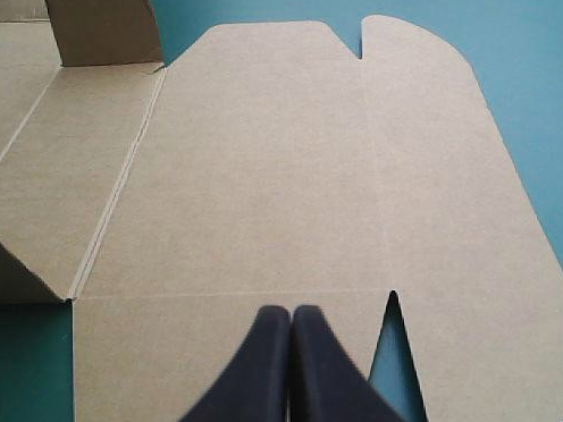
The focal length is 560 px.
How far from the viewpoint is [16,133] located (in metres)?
0.445

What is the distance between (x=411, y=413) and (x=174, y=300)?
14.0cm

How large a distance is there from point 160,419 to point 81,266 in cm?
11.5

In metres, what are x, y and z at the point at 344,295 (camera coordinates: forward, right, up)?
(0.323, 0.036, -0.049)

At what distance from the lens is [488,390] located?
0.914 ft

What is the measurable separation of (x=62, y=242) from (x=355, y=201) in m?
0.192

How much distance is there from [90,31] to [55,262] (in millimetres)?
246

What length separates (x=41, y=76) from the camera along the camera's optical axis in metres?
0.508

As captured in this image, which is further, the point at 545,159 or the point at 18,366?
the point at 545,159

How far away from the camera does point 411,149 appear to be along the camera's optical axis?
1.389 feet

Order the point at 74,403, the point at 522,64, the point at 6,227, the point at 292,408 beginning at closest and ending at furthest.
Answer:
the point at 292,408, the point at 74,403, the point at 6,227, the point at 522,64

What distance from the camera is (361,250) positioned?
13.71 inches

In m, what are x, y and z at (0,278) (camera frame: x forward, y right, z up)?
(0.293, -0.145, -0.035)

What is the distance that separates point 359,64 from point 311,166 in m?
0.160

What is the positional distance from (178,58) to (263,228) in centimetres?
24.8

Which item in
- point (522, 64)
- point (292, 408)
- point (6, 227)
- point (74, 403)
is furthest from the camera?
point (522, 64)

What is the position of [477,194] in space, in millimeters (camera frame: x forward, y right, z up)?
(383, 134, 11)

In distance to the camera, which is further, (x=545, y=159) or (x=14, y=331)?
(x=545, y=159)

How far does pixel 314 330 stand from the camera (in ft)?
0.347

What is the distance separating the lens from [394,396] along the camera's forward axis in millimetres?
276

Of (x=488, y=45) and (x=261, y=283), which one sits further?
(x=488, y=45)

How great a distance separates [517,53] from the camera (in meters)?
0.526

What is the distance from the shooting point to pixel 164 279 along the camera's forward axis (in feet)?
1.087
